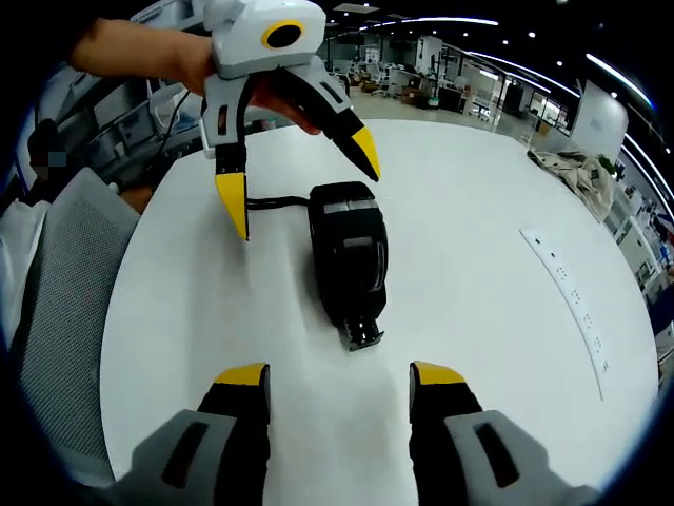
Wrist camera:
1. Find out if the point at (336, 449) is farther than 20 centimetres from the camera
No
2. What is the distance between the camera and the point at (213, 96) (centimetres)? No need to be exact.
11 centimetres
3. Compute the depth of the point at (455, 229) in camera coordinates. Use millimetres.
243 millimetres
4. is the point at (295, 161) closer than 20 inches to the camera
Yes
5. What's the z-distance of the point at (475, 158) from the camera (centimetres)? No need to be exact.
39 centimetres
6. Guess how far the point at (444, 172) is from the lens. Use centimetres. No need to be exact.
33 centimetres
